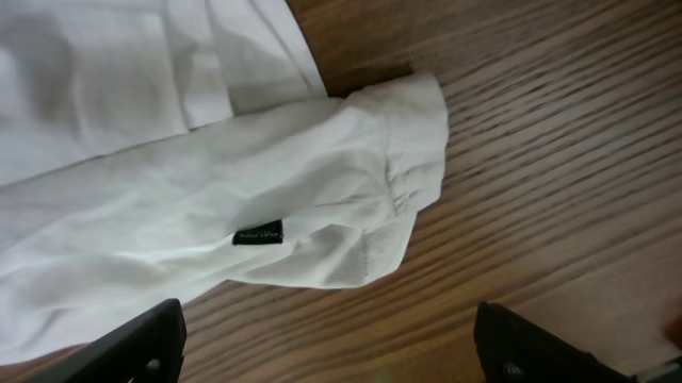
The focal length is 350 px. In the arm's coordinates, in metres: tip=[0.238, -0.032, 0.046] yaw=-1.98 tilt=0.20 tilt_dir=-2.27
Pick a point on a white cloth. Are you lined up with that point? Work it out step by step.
White cloth: at (119, 225)
Spot straight below the gripper: (318, 236)
Error right in the picture ≈ -0.062 m
Error up in the picture ≈ 0.017 m
Picture right, in the arm's axes = (cos(yaw), sin(yaw)) = (cos(-1.98), sin(-1.98)) = (-0.398, -0.917)
Picture up, in the arm's axes = (-sin(yaw), cos(yaw)) = (0.917, -0.398)
Move = error right * picture right + error up * picture up = -0.062 * (-0.398, -0.917) + 0.017 * (0.917, -0.398) = (0.040, 0.050) m
Goal = tip + move = (0.238, -0.032) + (0.040, 0.050) = (0.278, 0.018) m
Distance to move = sqrt(0.040^2 + 0.050^2) = 0.064 m
Lined up (within 0.02 m)? 0.064 >= 0.02, so no
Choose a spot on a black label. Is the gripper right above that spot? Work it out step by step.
Black label: at (266, 234)
Spot straight below the gripper: (318, 236)
Error right in the picture ≈ -0.018 m
Error up in the picture ≈ 0.007 m
Picture right, in the arm's axes = (cos(yaw), sin(yaw)) = (cos(-1.98), sin(-1.98)) = (-0.398, -0.917)
Picture up, in the arm's axes = (-sin(yaw), cos(yaw)) = (0.917, -0.398)
Move = error right * picture right + error up * picture up = -0.018 * (-0.398, -0.917) + 0.007 * (0.917, -0.398) = (0.014, 0.014) m
Goal = tip + move = (0.238, -0.032) + (0.014, 0.014) = (0.252, -0.018) m
Distance to move = sqrt(0.014^2 + 0.014^2) = 0.01980 m
Lined up (within 0.02 m)? 0.01980 < 0.02, so yes
